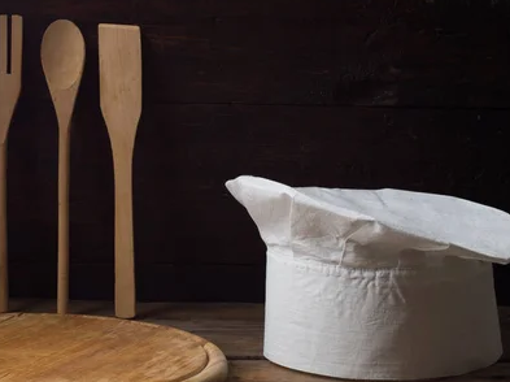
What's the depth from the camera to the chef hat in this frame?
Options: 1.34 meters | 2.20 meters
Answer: 1.34 meters
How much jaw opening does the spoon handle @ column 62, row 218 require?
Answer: 0.01 meters.
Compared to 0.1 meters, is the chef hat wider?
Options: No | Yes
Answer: Yes
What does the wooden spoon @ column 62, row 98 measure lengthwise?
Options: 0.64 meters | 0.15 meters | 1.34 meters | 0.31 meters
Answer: 0.31 meters
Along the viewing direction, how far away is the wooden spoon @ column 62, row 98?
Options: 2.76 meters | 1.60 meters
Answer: 1.60 meters
